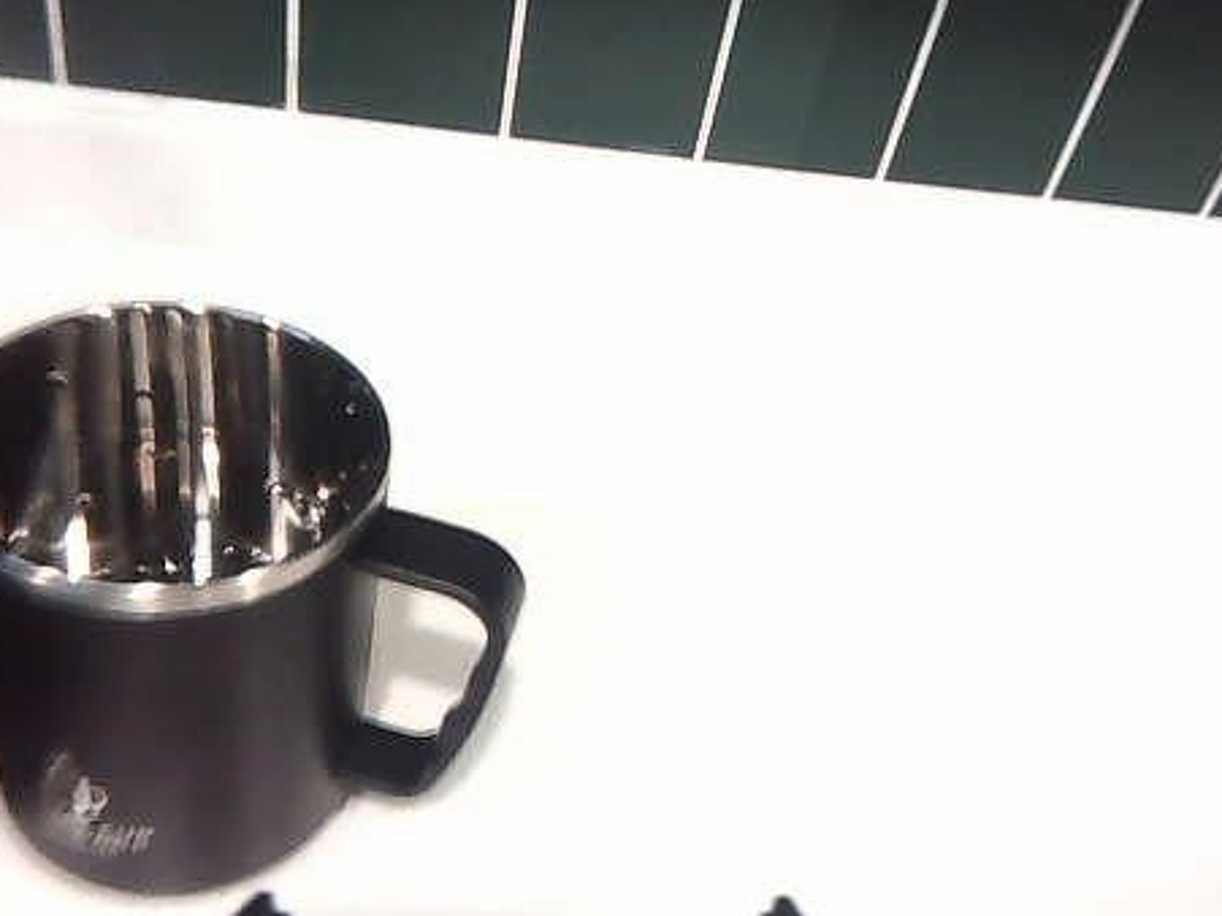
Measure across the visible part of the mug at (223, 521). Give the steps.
Real size ≈ 12.8 cm
Edge pixels: (173, 303), (299, 844)
Size in pixels = √((299 - 173)² + (844 - 303)²) = 555 px
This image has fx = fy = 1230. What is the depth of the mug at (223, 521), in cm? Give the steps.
Depth = focal length · real size / size in pixels = 1230 · 12.8 / 555 = 28.4 cm
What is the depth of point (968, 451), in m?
0.475
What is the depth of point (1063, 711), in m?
0.381
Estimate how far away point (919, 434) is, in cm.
47.6
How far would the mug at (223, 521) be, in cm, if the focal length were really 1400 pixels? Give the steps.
Depth = focal length · real size / size in pixels = 1400 · 12.8 / 555 = 32.3 cm
